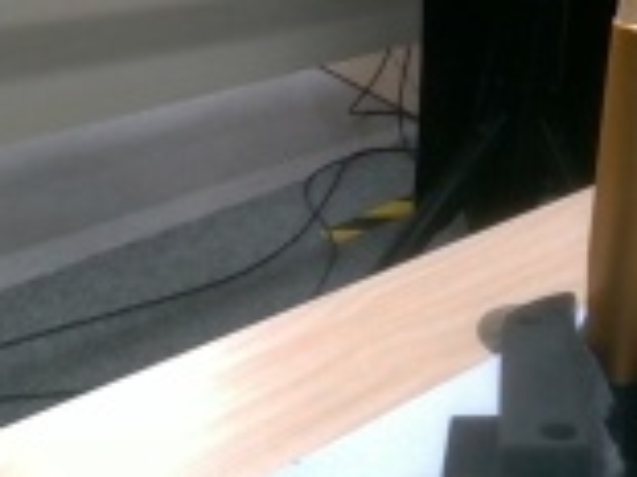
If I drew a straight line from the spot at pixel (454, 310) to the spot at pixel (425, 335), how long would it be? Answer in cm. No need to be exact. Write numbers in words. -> Three centimetres
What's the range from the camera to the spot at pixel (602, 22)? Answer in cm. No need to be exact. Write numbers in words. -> One hundred thirty-eight centimetres
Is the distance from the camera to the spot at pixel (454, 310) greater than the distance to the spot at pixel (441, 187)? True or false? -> False
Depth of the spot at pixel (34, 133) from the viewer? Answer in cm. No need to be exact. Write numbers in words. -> One hundred fifty-two centimetres
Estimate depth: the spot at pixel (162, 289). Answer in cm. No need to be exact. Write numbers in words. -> One hundred sixty-seven centimetres
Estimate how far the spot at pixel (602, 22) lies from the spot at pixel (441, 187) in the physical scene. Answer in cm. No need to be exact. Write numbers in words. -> Thirty-eight centimetres
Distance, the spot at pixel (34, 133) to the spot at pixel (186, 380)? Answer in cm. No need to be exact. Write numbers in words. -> One hundred eighteen centimetres
